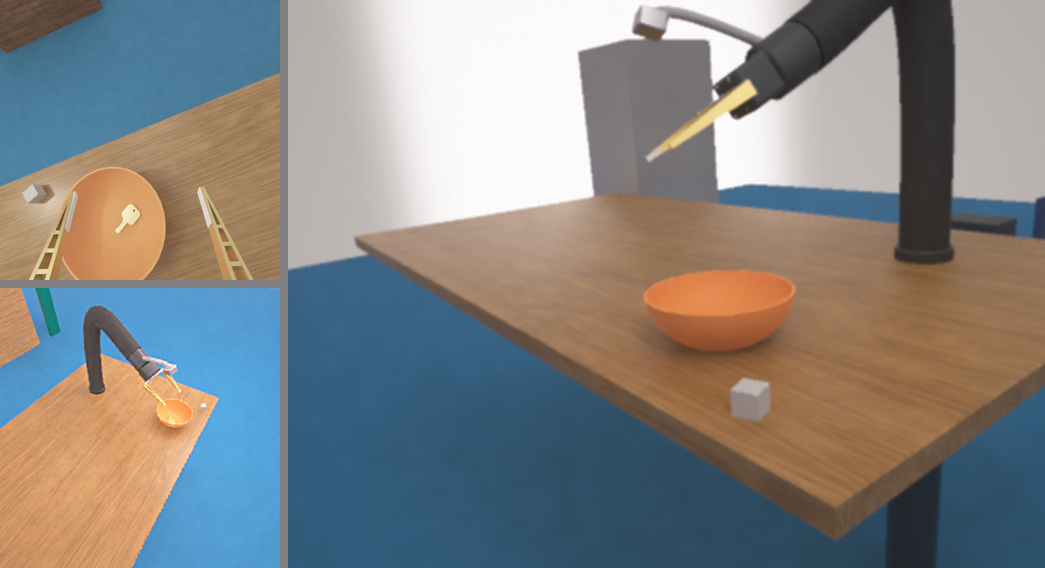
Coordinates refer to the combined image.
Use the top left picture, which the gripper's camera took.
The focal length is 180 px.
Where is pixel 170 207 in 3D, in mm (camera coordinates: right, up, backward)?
(53, -117, -320)

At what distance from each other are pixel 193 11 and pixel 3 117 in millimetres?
1541

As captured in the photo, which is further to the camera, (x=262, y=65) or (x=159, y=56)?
(x=159, y=56)

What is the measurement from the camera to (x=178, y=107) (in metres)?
1.072

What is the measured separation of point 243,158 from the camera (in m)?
0.322

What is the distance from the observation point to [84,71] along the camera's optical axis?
1.314 m

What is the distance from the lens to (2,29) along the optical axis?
138.8 cm

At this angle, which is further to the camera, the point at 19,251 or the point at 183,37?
the point at 183,37

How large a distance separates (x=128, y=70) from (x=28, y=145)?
0.820 meters

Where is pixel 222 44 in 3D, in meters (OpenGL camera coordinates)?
(0.513, 0.597, -1.151)

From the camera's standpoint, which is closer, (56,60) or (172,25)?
(172,25)

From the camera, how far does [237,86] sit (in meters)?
1.041

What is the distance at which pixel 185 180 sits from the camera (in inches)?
12.98

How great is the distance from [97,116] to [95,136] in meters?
0.135

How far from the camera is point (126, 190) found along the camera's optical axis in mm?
335

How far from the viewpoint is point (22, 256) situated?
345 millimetres

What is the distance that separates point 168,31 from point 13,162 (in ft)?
4.431
